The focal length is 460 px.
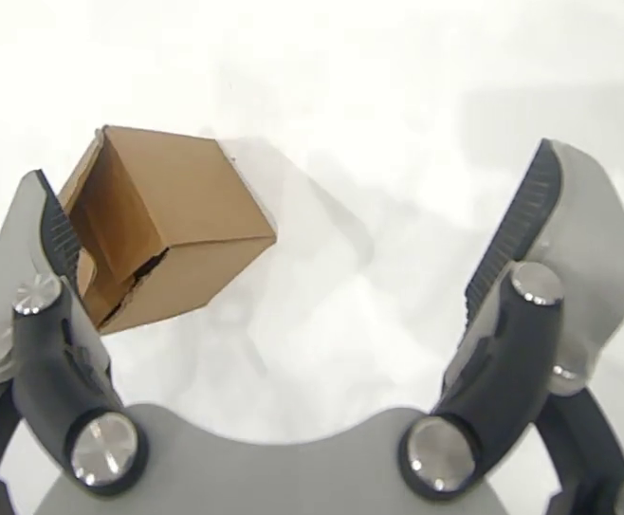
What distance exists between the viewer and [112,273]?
21.9 cm

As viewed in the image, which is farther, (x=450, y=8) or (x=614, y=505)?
(x=450, y=8)

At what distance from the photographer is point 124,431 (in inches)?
2.45

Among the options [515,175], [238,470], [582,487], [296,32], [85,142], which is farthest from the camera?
[85,142]

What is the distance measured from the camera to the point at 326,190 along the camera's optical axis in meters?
0.25

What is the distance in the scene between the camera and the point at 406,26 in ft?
0.69

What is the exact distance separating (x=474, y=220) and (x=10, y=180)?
445 mm

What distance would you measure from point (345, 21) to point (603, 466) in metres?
0.21

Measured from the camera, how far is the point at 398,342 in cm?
23.7

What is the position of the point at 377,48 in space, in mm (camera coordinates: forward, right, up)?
(220, 37, 104)

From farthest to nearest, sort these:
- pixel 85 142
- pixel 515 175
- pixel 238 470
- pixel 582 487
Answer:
1. pixel 85 142
2. pixel 515 175
3. pixel 582 487
4. pixel 238 470

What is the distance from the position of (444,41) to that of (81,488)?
213mm

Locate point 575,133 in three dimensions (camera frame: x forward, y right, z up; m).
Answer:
(0.185, 0.106, 0.049)

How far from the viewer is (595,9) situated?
17.3cm

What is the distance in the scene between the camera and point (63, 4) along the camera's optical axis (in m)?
0.37

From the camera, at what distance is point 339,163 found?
240mm

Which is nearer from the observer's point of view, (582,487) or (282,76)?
(582,487)

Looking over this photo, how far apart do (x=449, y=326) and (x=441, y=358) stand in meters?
0.01

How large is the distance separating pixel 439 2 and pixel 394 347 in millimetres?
166

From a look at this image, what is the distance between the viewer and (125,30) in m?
0.32

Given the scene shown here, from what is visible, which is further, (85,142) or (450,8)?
(85,142)

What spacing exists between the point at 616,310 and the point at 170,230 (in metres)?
0.17

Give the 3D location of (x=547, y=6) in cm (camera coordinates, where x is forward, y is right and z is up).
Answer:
(18.1, 10.1, 10.3)
